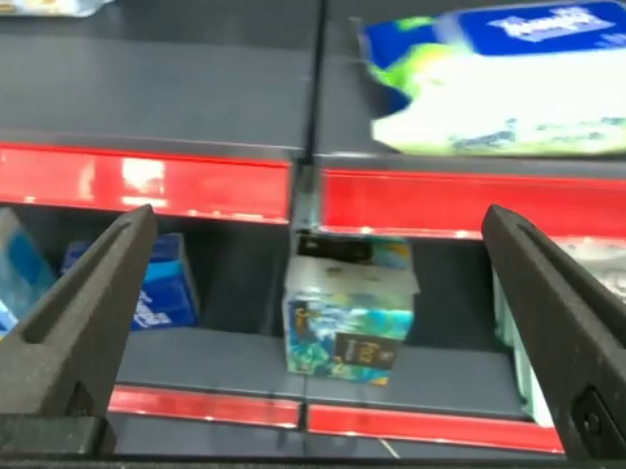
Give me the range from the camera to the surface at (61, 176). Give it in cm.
26.6
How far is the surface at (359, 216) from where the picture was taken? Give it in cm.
26.8
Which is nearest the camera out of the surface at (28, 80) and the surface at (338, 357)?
surface at (28, 80)
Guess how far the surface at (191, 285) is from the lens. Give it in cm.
60.3
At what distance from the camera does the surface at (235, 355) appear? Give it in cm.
61.1
